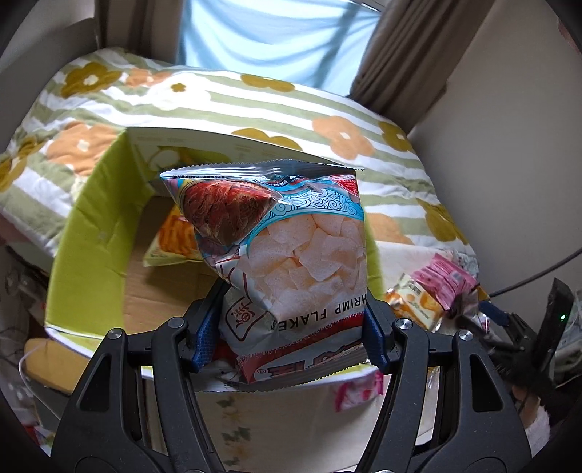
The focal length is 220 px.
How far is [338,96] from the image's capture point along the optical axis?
3.432 ft

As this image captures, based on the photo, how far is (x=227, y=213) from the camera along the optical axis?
85 mm

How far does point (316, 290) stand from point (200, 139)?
0.24 meters

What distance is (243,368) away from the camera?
79mm

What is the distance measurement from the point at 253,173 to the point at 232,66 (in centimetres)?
141.1

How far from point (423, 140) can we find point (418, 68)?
0.47m

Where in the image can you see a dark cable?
[527, 280]

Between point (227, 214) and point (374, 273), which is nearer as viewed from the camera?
point (227, 214)

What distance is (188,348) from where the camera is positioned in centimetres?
6.6

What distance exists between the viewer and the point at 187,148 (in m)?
0.26

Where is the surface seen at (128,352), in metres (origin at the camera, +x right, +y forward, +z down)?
(-0.062, 0.058, 0.050)

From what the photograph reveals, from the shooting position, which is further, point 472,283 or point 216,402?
point 472,283

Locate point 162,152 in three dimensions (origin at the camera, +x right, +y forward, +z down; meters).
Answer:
(-0.169, 0.252, -0.092)

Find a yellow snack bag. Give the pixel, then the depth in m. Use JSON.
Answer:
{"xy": [170, 239], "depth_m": 0.228}

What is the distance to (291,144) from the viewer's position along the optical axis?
75.6 centimetres

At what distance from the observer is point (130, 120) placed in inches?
23.10

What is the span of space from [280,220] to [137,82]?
1.11 metres

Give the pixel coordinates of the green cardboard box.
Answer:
(91, 218)

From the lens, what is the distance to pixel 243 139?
0.845ft

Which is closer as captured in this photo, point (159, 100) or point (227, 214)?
point (227, 214)
